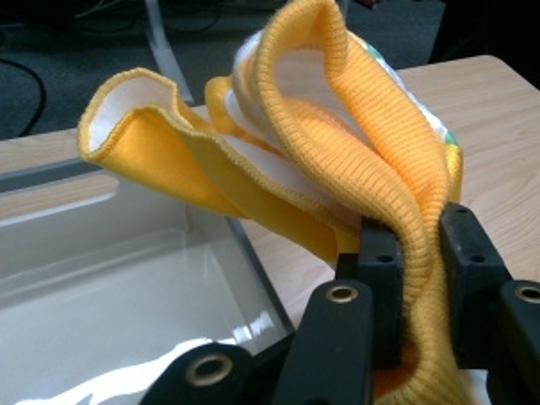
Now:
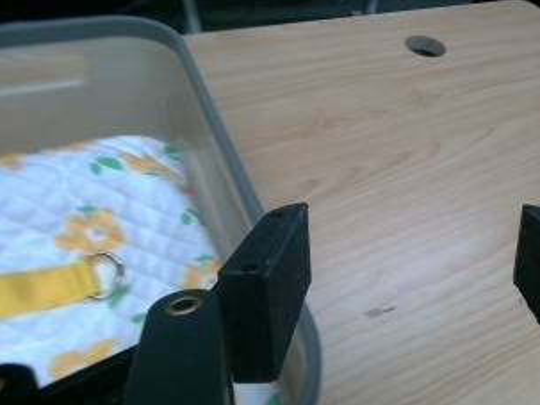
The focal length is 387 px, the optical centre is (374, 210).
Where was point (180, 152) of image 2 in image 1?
[198, 244]
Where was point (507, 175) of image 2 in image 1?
hidden
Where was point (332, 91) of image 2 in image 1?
hidden
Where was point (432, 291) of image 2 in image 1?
hidden
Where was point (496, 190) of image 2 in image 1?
hidden
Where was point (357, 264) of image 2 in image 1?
hidden
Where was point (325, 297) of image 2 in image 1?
hidden
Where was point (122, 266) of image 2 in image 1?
hidden
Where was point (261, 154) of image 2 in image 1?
[269, 241]
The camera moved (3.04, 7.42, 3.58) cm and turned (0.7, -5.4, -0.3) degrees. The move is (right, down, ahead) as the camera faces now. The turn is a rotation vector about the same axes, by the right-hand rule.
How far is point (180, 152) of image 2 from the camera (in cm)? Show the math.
Same point in image 1: (198, 244)
Lens distortion: small
Without the rotation = (198, 244) rotated by (-0.7, 5.4, 0.3) degrees = (240, 247)
Parallax in y = 247 - 152 = 95 px
Pixels from centre = 247 - 210 = 37 px
Depth = (focal length * move down - pixels from centre * move ahead) / parallax = (387 * 7.42 - 37 * 3.58) / 95 = (2871.54 - 132.46) / 95 = 2739.08 / 95 = 28.8 cm
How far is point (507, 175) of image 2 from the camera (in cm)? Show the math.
Same point in image 1: hidden, so can't triangulate
Depth by eye: about 33.0 cm
